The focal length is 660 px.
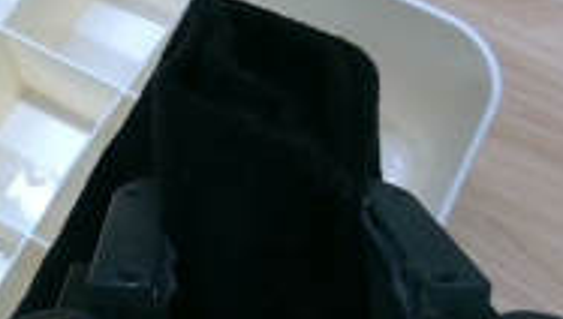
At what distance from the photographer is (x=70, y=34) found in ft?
0.972

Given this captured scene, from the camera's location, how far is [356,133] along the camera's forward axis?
99 mm

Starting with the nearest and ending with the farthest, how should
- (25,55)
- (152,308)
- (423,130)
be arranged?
1. (152,308)
2. (25,55)
3. (423,130)

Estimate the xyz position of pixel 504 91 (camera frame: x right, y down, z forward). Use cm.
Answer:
(10.0, -3.0, 31.3)

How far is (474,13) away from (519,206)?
0.097 metres

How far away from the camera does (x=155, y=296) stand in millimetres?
74

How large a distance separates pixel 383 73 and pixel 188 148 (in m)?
0.186

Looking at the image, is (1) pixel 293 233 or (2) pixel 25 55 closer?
(1) pixel 293 233

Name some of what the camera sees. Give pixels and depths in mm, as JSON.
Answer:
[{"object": "folded black cloth", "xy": [263, 170], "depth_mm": 86}]

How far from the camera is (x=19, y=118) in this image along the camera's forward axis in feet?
0.905

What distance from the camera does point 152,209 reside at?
91 mm

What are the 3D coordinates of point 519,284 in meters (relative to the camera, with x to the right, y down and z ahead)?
(0.096, 0.051, 0.278)

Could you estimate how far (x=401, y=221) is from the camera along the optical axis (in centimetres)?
8.9

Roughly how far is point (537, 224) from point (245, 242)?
0.764 feet

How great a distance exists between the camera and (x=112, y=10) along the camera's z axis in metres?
0.303

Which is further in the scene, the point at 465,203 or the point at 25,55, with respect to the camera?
the point at 465,203

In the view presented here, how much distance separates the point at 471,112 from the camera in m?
0.233

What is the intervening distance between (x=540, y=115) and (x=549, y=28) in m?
0.048
